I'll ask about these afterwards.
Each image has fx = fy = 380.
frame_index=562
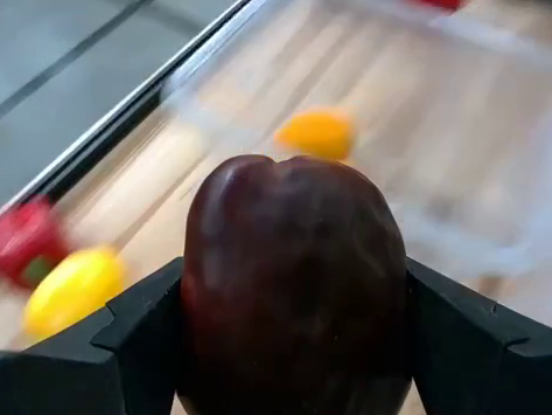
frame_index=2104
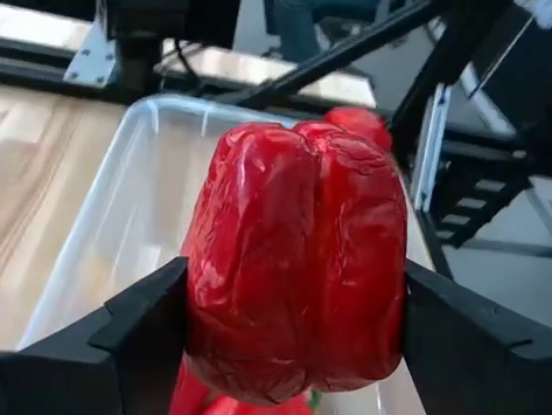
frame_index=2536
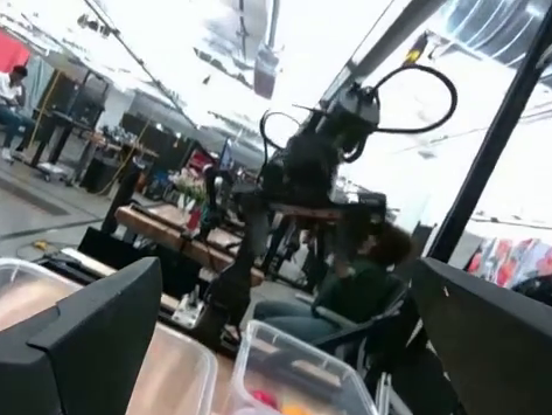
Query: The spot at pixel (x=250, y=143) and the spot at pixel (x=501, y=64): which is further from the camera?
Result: The spot at pixel (x=250, y=143)
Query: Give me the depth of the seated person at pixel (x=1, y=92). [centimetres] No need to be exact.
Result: 516 centimetres
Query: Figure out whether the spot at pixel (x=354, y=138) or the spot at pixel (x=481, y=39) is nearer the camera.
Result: The spot at pixel (x=354, y=138)
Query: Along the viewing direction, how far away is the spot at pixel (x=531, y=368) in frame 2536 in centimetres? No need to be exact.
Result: 7 centimetres
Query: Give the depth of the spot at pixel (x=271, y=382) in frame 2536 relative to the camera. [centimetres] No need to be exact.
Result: 61 centimetres
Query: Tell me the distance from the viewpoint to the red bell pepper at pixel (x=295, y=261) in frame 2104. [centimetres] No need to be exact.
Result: 9 centimetres
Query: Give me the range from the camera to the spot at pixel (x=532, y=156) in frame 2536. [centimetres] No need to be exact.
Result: 414 centimetres
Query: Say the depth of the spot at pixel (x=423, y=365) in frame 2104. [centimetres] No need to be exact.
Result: 9 centimetres
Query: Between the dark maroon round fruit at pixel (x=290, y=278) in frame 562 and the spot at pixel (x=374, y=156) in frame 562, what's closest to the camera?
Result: The dark maroon round fruit at pixel (x=290, y=278) in frame 562
